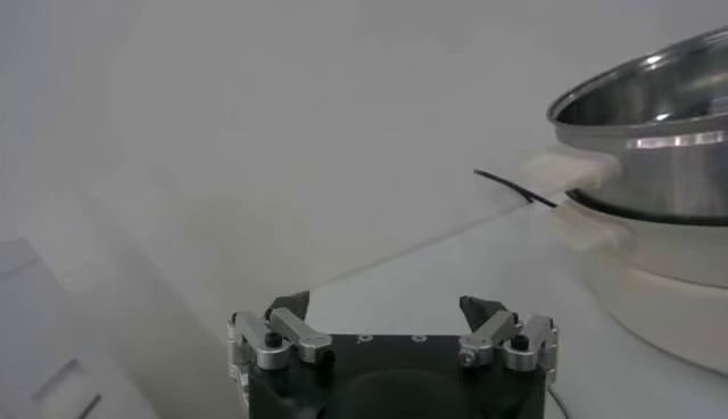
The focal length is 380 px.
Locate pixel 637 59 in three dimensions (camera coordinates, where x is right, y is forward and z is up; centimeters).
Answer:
(30.7, 41.8, 17.1)

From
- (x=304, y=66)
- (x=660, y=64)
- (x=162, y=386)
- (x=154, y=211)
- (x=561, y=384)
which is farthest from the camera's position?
(x=162, y=386)

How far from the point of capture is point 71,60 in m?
0.578

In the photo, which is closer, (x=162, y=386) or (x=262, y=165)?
(x=262, y=165)

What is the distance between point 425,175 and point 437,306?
24.2 centimetres

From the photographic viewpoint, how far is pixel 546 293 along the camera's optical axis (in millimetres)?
468

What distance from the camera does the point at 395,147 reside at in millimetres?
646

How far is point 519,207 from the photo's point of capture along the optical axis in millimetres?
701

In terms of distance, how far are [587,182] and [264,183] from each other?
50.8 centimetres

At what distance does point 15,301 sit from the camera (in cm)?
50.9

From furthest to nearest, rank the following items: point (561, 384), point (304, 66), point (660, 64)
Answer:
point (304, 66) → point (660, 64) → point (561, 384)

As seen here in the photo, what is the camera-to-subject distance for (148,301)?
0.715 m

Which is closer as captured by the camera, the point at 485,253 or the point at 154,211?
the point at 485,253

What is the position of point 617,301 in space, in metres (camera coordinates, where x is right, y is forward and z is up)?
(0.242, 0.357, -0.087)

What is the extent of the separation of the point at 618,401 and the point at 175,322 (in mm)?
726

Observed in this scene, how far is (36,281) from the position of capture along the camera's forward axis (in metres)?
0.547

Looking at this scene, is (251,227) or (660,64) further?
(251,227)

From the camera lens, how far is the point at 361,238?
0.697 meters

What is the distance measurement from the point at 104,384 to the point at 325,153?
0.507 metres

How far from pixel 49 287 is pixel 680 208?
77.2cm

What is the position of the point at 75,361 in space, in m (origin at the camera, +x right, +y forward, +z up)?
(-0.433, 0.552, -0.224)

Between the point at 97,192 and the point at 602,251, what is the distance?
746mm

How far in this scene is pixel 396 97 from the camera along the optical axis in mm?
619
